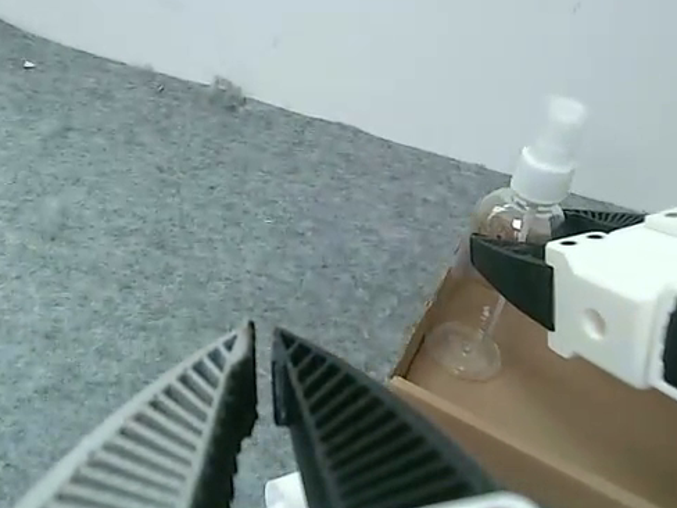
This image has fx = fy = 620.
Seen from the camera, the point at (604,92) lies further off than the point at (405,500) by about 40.4 centimetres.
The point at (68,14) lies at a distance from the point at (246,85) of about 18.0 centimetres.
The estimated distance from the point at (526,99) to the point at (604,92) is 5.7 centimetres.
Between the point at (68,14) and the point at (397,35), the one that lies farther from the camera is the point at (68,14).
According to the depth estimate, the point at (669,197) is 53.0 centimetres from the camera.
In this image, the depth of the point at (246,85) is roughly 56.5 centimetres.
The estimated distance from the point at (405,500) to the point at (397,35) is 46.3 centimetres.
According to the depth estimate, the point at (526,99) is 50.4 centimetres from the camera.
